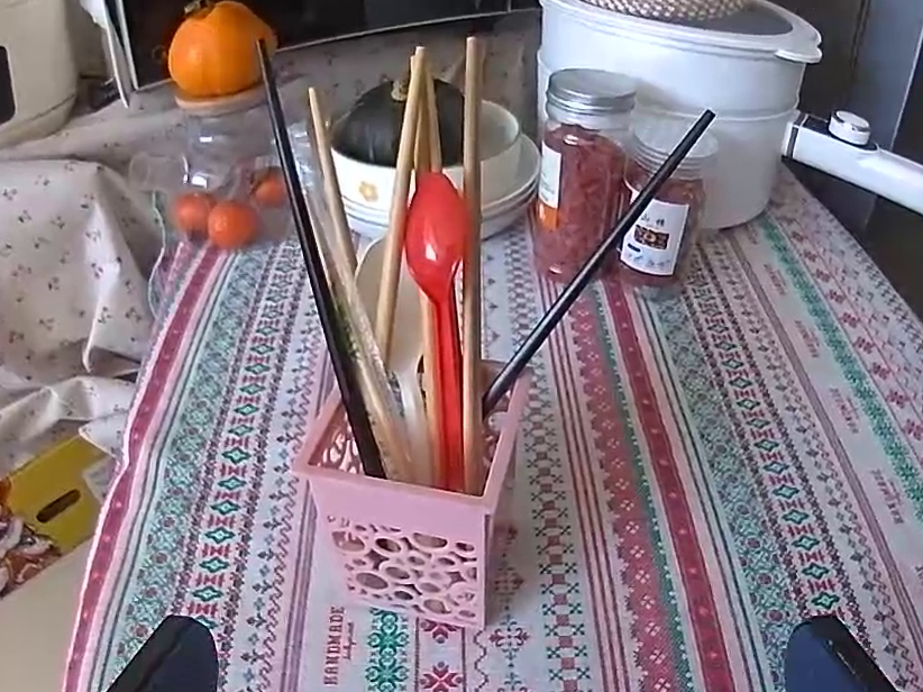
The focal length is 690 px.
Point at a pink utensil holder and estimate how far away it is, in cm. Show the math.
Pixel: (422, 552)
Edges: (296, 469), (502, 501)
Apparent size = √((502 - 296)² + (501 - 469)²) = 208 px
Real size ≈ 7.6 cm
Distance from the camera = focal length × real size / apparent size = 690 × 7.6 / 208 = 25.2 cm
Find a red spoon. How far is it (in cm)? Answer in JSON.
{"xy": [435, 217], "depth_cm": 24.5}
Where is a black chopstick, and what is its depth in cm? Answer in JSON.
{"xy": [578, 283], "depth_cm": 26.2}
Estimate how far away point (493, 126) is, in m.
0.525
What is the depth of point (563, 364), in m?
0.438
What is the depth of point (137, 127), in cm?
51.9
